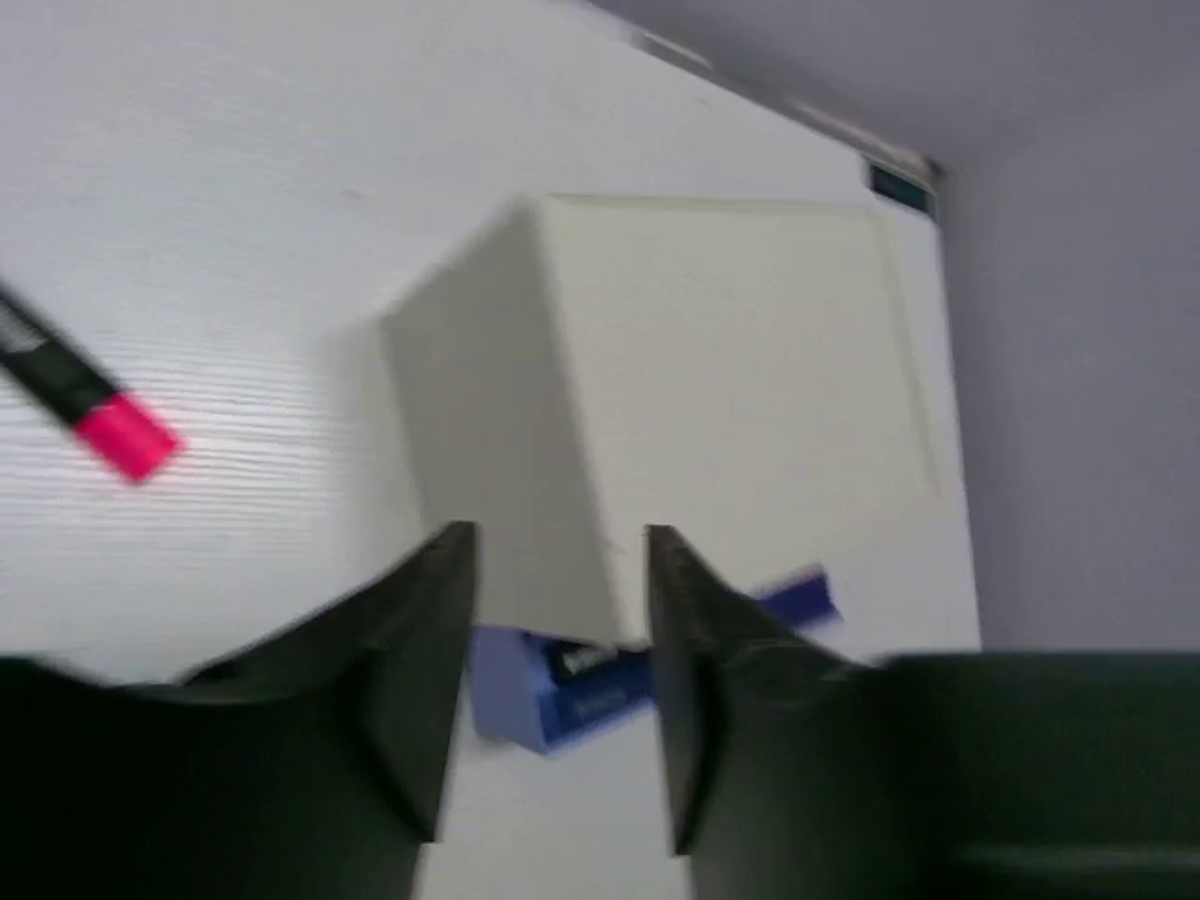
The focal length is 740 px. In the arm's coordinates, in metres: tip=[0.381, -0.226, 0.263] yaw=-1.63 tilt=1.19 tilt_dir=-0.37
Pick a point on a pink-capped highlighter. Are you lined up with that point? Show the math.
Pink-capped highlighter: at (100, 405)
Going straight down, the gripper lands at: (262, 575)
Gap right in the picture ≈ -0.074 m
Gap up in the picture ≈ 0.068 m
Picture right, in the arm's axes = (cos(yaw), sin(yaw)) = (cos(-1.63), sin(-1.63)) = (-0.059, -0.998)
Picture up, in the arm's axes = (-sin(yaw), cos(yaw)) = (0.998, -0.059)
Move = gap right × picture right + gap up × picture up = -0.074 × (-0.059, -0.998) + 0.068 × (0.998, -0.059) = (0.072, 0.070) m
Goal = tip + move = (0.381, -0.226) + (0.072, 0.070) = (0.453, -0.156) m
Distance to move = √(0.072² + 0.070²) = 0.100 m
Lined up (within 0.02 m)? 0.100 ≥ 0.02, so no
